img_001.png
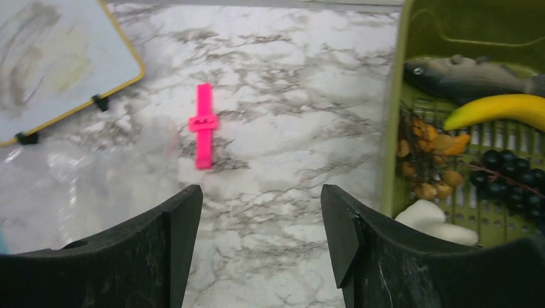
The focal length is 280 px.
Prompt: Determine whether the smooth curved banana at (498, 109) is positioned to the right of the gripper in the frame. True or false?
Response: true

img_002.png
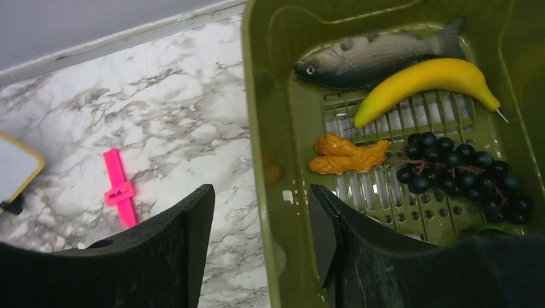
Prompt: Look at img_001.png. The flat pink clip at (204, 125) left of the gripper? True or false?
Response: true

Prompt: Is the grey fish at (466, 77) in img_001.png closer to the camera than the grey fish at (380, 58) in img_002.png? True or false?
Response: false

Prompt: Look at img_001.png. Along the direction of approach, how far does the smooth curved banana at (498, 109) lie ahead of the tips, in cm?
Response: 20.2 centimetres

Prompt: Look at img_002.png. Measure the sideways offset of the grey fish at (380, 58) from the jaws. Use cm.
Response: right by 13.9 centimetres

